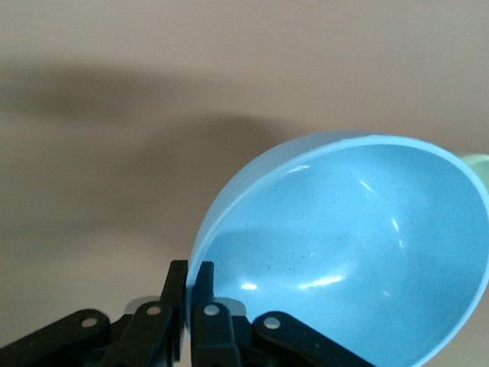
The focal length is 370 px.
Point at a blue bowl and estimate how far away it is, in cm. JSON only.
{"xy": [359, 235], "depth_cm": 18.8}
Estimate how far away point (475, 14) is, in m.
0.276
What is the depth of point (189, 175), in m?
0.258
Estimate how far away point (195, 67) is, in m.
0.231
